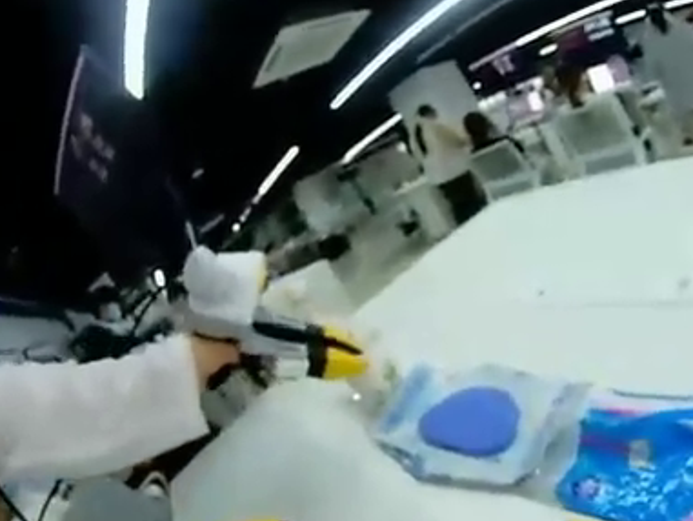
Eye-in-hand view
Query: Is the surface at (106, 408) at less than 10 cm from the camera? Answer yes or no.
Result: No
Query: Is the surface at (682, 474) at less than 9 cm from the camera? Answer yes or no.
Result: No
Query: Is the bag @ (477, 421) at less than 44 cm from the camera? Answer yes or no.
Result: Yes
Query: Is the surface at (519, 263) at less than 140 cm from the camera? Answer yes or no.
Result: Yes
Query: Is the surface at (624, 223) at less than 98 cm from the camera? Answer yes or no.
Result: Yes
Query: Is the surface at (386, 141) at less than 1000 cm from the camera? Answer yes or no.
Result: Yes
